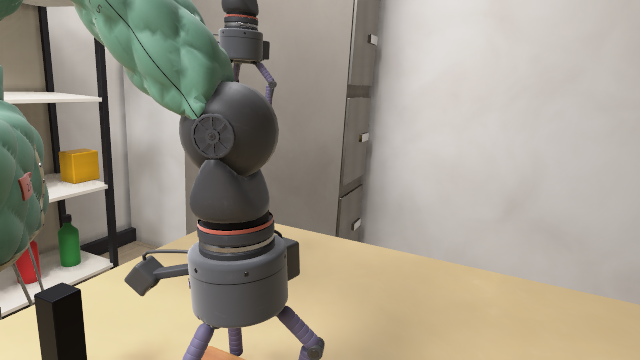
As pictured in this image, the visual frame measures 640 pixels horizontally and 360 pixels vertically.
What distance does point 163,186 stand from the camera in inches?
97.52

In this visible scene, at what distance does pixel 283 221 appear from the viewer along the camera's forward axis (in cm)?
208.6

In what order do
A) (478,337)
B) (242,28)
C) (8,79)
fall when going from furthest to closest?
(8,79), (242,28), (478,337)

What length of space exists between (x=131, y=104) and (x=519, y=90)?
7.129 ft

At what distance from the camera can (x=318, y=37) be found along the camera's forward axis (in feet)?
5.945

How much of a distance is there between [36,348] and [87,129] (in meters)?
2.152

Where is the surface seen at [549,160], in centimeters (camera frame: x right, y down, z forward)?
(106.5, -9.1, 184.5)

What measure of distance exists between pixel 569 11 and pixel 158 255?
1890 millimetres

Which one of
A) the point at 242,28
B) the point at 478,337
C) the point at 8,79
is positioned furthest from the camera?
the point at 8,79

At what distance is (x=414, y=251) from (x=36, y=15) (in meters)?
2.239

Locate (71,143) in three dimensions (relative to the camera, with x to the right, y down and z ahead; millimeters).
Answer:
(-1386, -204, 2216)

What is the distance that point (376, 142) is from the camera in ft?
7.088

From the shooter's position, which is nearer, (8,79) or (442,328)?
(442,328)

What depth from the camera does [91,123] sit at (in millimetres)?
2308

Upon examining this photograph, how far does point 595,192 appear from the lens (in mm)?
1796

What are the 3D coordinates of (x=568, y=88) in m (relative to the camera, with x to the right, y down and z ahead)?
(1.100, -0.405, 1.760)

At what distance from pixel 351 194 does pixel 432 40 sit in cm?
86.0

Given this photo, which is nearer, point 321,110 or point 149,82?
point 149,82

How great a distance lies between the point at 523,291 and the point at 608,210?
1.482 metres

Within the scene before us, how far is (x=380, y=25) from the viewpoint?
2.031 metres

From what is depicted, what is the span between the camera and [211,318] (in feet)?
1.027

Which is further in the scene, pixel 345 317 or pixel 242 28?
pixel 242 28

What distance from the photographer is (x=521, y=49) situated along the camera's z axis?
5.914ft
